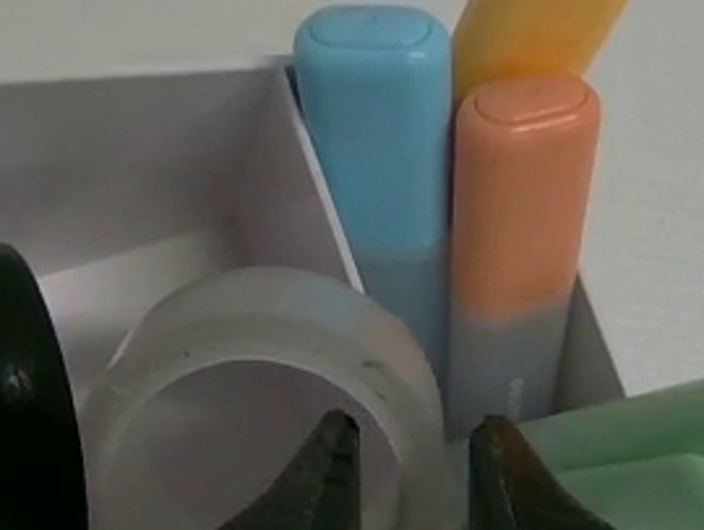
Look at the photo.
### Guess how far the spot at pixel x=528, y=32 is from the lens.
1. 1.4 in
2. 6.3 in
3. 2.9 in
2.

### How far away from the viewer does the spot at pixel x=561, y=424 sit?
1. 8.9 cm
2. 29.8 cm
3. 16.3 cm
3.

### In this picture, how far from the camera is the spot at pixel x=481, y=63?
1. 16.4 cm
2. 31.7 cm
1.

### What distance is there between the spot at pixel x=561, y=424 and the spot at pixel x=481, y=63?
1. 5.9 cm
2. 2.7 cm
1.

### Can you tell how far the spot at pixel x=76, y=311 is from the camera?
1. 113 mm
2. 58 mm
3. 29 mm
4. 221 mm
4.

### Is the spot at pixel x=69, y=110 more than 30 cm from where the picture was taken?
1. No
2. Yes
1.

